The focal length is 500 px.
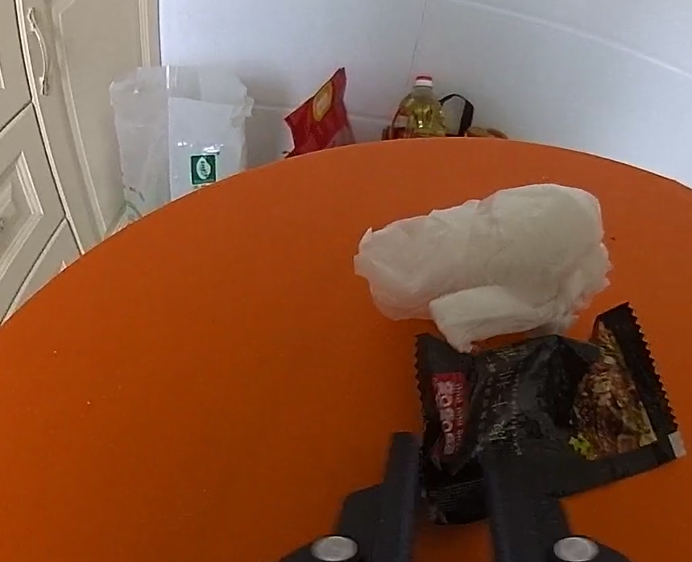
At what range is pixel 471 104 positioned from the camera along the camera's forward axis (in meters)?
0.916

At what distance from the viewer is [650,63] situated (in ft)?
2.404

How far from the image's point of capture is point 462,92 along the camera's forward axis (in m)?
0.904

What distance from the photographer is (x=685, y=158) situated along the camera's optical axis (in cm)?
84.7

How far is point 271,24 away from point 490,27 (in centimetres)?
41.9

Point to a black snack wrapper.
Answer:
(550, 407)

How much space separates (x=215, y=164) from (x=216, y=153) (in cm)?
2.2

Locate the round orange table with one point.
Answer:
(163, 407)

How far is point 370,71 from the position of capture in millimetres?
920

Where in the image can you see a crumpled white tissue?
[502,262]

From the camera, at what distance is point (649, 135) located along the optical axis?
2.766ft

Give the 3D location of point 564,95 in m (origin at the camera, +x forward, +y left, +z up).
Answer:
(0.844, -0.406, 0.365)

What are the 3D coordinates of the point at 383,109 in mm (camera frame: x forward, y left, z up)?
(977, -67, 351)

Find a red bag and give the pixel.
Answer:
(322, 113)

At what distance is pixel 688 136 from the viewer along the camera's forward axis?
812mm

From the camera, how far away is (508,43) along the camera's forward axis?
801 mm

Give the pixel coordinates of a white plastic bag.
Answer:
[180, 142]

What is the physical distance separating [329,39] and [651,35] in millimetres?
607
